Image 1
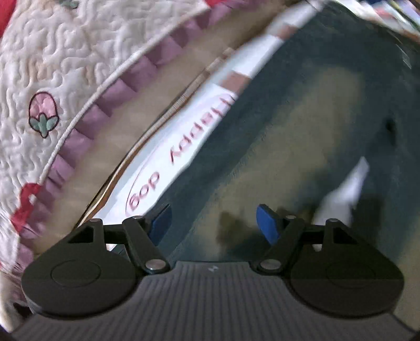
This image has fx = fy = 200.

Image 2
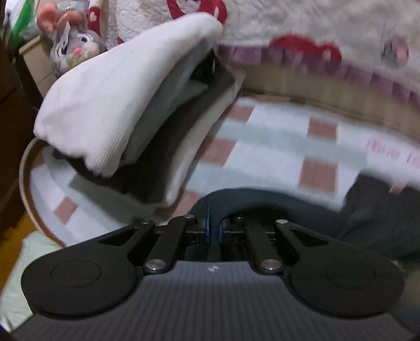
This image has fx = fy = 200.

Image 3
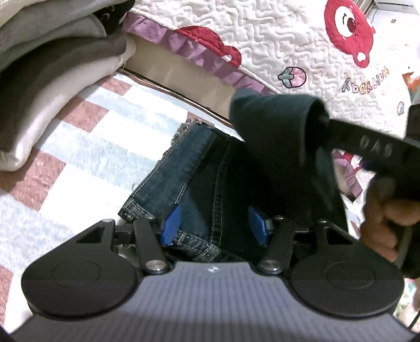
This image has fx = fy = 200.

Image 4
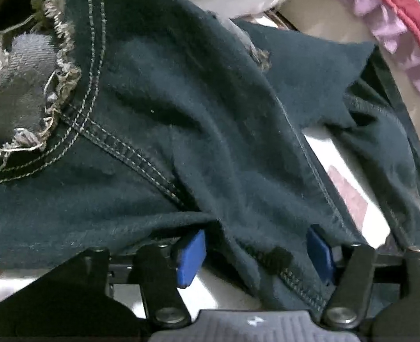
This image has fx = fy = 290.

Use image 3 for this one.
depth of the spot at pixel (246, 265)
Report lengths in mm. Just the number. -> 63
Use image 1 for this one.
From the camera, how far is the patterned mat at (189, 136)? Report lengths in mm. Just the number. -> 324
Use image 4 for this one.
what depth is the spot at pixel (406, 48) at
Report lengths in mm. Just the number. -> 313
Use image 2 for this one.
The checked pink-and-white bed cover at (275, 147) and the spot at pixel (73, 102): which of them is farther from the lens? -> checked pink-and-white bed cover at (275, 147)
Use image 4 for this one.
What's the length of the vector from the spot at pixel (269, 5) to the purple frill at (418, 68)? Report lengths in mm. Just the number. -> 237
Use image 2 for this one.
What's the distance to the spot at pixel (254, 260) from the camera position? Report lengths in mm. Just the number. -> 63
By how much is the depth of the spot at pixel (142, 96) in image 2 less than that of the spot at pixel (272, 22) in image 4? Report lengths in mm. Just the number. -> 183
